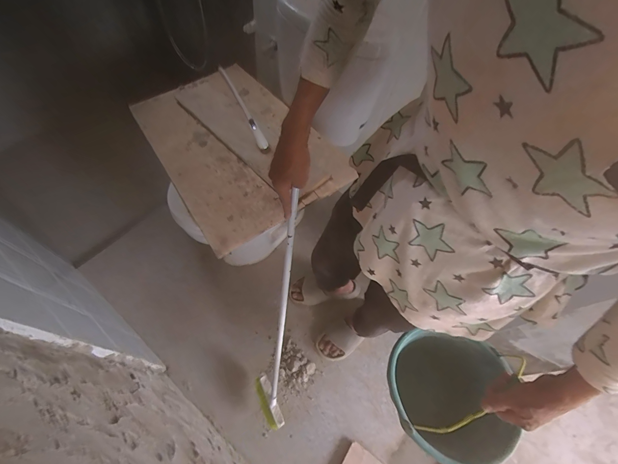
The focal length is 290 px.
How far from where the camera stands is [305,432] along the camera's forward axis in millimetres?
941

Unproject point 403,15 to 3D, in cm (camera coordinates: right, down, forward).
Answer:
(22.4, -51.0, 69.2)

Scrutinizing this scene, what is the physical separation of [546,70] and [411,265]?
268 mm

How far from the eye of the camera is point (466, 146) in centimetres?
24.8

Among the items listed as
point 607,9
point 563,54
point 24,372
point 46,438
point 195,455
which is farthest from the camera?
point 195,455

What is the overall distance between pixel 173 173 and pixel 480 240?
787 millimetres

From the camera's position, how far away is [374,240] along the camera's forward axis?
433mm

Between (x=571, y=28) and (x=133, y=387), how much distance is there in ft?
2.606

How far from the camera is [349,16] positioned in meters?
0.391

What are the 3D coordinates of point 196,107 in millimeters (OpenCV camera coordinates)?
(-383, -422, 991)

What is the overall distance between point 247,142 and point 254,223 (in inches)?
12.59

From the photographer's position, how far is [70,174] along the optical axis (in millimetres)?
1180

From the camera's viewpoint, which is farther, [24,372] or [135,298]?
[135,298]

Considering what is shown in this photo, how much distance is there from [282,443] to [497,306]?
859 millimetres

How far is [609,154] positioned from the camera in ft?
0.509

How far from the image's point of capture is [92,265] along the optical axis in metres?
1.076

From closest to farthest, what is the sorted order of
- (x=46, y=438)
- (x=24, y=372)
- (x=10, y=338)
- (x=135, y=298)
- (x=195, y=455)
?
(x=46, y=438) → (x=24, y=372) → (x=10, y=338) → (x=195, y=455) → (x=135, y=298)

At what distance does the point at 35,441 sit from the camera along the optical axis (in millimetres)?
282

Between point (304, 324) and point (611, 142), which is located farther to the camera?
point (304, 324)

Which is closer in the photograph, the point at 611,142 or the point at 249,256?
the point at 611,142

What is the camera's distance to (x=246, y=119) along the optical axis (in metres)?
0.999

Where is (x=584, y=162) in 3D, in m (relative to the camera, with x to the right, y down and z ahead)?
(0.158, -0.040, 0.168)

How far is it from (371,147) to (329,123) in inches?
18.23
